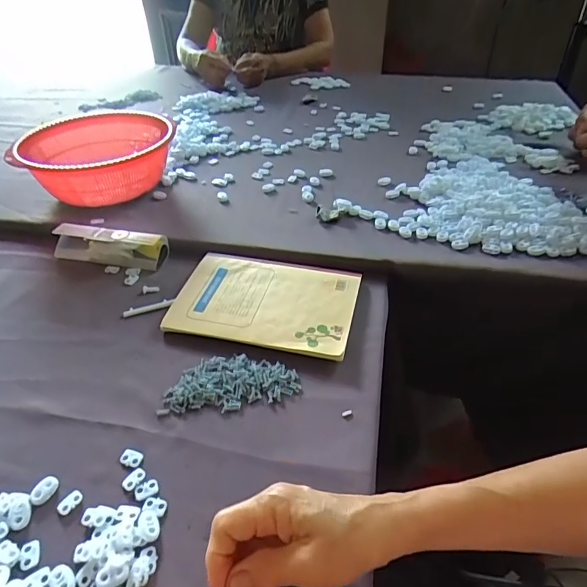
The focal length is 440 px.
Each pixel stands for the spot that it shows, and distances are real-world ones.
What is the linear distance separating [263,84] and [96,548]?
1.19 meters

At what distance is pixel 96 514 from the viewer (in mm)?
350

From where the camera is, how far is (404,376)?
2.439 ft

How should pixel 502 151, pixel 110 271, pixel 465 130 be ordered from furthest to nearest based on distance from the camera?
pixel 465 130, pixel 502 151, pixel 110 271

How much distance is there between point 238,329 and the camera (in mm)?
493

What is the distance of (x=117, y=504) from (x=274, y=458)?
0.13 meters

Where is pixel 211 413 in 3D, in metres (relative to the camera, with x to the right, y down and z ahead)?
(-0.078, 0.114, 0.424)

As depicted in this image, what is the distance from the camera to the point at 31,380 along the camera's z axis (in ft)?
1.50

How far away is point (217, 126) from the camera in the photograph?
0.97 m

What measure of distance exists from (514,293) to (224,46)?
1412mm

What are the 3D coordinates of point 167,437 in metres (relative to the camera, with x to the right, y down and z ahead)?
(-0.114, 0.131, 0.405)

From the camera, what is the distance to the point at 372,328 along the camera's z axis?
1.638 feet

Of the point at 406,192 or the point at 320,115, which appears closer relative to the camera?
the point at 406,192

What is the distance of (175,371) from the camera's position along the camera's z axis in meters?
0.47

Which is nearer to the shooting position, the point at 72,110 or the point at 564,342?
the point at 564,342

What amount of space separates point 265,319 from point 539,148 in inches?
26.49

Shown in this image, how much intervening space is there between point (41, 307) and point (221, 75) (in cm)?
85.5

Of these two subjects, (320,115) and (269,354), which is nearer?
(269,354)

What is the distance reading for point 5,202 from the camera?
2.401ft

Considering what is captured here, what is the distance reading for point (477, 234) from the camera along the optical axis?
1.978ft

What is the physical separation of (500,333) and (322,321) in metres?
0.31

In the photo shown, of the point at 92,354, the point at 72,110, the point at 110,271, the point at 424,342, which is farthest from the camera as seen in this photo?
the point at 72,110

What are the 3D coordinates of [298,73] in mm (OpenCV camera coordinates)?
(16, -677, 1367)
